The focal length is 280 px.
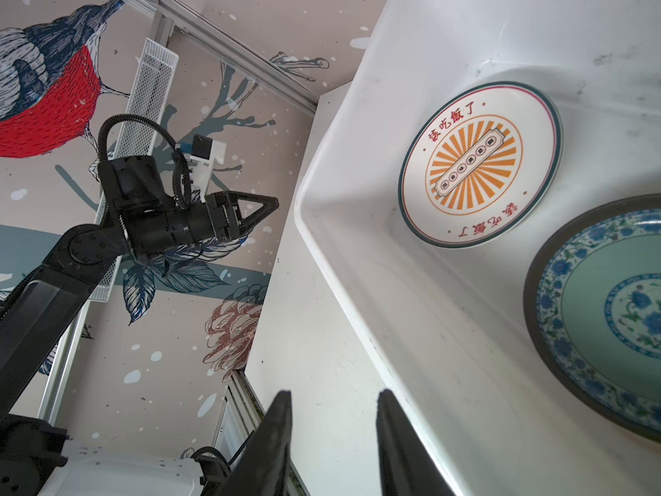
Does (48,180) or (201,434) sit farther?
(201,434)

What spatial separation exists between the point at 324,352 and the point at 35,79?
0.681 m

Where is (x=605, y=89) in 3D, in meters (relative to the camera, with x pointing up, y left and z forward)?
(0.134, -0.248, 0.246)

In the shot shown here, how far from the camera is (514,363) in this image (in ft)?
0.854

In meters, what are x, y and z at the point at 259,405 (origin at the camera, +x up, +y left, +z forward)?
(-0.349, 0.168, 0.668)

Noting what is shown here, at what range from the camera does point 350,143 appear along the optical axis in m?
0.353

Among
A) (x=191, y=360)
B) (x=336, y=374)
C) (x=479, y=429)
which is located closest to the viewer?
(x=479, y=429)

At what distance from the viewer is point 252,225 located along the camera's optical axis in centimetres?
42.5

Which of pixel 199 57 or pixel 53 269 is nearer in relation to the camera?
pixel 53 269

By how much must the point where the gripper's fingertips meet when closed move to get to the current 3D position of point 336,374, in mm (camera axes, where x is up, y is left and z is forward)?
(-143, -9, 360)

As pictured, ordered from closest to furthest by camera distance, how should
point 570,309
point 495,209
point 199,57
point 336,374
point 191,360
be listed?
point 570,309
point 495,209
point 336,374
point 199,57
point 191,360

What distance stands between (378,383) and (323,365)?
0.417 ft

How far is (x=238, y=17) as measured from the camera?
0.548m

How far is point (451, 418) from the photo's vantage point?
0.601 feet

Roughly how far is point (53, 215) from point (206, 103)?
0.367m

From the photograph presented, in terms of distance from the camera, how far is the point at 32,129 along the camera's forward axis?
0.505m

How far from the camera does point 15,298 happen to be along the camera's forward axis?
0.319 meters

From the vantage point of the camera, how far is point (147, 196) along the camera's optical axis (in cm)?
38.5

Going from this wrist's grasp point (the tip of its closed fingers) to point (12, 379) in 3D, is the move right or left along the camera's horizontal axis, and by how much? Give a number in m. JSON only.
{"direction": "left", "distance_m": 0.352}

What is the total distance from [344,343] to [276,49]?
1.938 ft

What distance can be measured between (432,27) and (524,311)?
29.6 cm

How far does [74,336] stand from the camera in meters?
0.574

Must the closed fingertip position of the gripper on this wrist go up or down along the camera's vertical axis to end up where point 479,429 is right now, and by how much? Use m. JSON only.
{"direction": "down", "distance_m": 0.065}

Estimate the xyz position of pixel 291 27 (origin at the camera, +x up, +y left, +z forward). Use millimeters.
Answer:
(398, 76, 532)

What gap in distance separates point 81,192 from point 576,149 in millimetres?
783

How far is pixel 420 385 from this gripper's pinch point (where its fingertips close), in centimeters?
12.6

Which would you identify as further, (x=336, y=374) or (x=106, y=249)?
(x=336, y=374)
